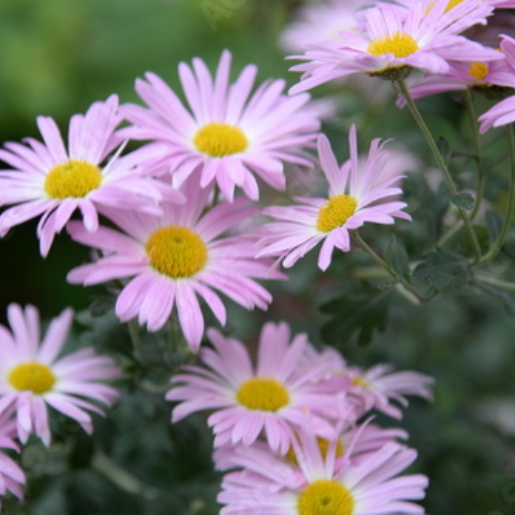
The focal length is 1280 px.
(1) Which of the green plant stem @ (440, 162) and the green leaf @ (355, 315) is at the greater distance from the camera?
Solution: The green leaf
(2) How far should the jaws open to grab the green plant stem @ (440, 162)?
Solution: Approximately 0.002 m
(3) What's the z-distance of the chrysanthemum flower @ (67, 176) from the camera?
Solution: Approximately 0.374 m
